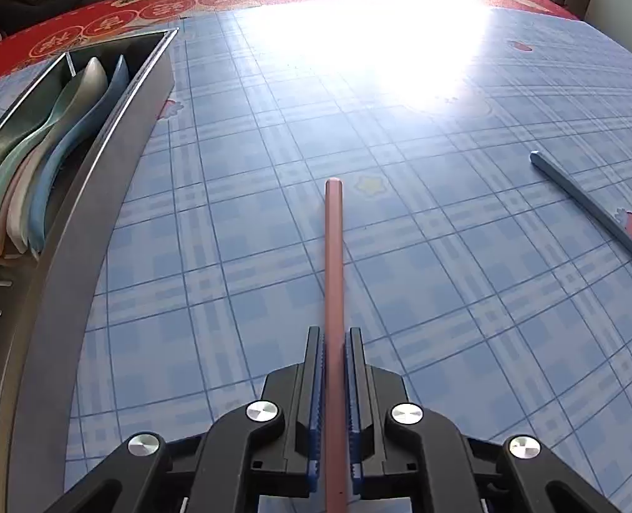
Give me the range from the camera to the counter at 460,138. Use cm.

~20.8 centimetres

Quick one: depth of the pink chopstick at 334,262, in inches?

~6.0 inches

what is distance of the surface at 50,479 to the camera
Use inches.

~3.4 inches

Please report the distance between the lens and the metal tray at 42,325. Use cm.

~9.7 centimetres

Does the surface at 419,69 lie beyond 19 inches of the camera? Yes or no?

no

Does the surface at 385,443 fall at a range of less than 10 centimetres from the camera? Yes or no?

yes

